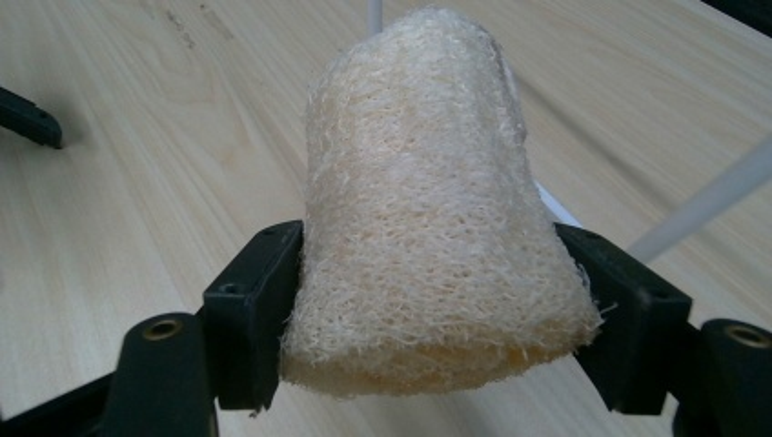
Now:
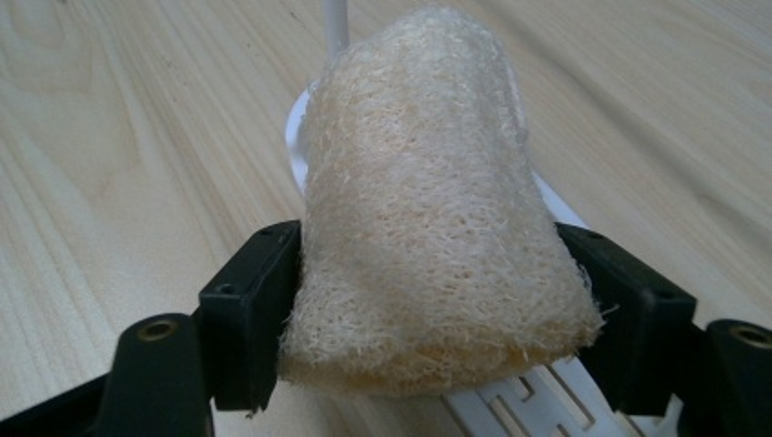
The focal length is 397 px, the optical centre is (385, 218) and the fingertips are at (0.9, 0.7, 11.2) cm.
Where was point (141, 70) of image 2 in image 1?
[243, 87]
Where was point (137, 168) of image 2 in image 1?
[248, 146]
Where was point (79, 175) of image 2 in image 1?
[213, 151]
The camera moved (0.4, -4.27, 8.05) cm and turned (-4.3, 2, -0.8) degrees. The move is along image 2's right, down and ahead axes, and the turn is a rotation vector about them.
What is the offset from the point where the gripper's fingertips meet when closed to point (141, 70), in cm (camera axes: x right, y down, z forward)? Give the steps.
Same point in image 1: (243, 87)
Lens distortion: small
With the camera's turn undone = (243, 87) rotated by (4.3, -2, 0.8) degrees = (225, 49)
Shift in x = 225 - 141 = 84 px
Pixels from centre = 225 - 385 = -160 px
Depth = (focal length · move right - pixels from centre · move ahead) / shift = (397 · 0.4 - (-160) · 8.05) / 84 = (158.8 - (-1288)) / 84 = 1446.8 / 84 = 17.2 cm
Right of the camera ≈ -10.7 cm
Down from the camera ≈ -6.5 cm
Offset = (right, down, depth) - fingertips = (-10.7, -6.5, 17.2) - (0.9, 0.7, 11.2) = (-11.6, -7.2, 6.0) cm
Between the fingers? no
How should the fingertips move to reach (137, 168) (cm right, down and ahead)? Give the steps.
Same point in image 1: (248, 146)
Lens distortion: small
With the camera's turn undone = (248, 146) rotated by (4.3, -2, 0.8) degrees = (231, 112)
Shift in x = 231 - 137 = 94 px
Pixels from centre = 231 - 385 = -154 px
Depth = (focal length · move right - pixels from centre · move ahead) / shift = (397 · 0.4 - (-154) · 8.05) / 94 = (158.8 - (-1239.7)) / 94 = 1398.5 / 94 = 14.9 cm
Right of the camera = (x - centre x) · depth / focal length = (137 - 385) · 14.9 / 397 = -9.3 cm
Down from the camera = (y - centre y) · depth / focal length = (168 - 218) · 14.9 / 397 = -1.9 cm
Offset = (right, down, depth) - fingertips = (-9.3, -1.9, 14.9) - (0.9, 0.7, 11.2) = (-10.2, -2.6, 3.7) cm
Between the fingers? no
